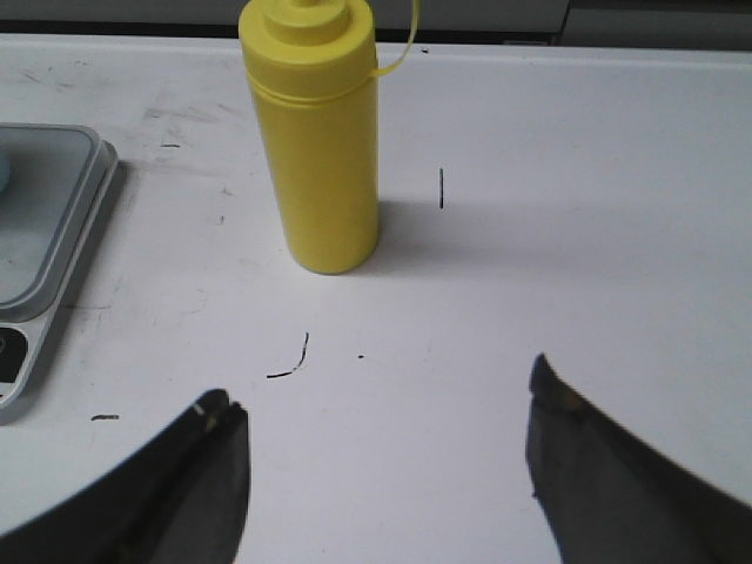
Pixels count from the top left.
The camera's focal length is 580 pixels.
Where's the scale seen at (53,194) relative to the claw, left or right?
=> left
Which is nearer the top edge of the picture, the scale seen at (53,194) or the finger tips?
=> the scale seen at (53,194)
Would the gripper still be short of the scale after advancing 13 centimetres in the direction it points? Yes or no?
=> yes
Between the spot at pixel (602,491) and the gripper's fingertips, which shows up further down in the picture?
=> the spot at pixel (602,491)
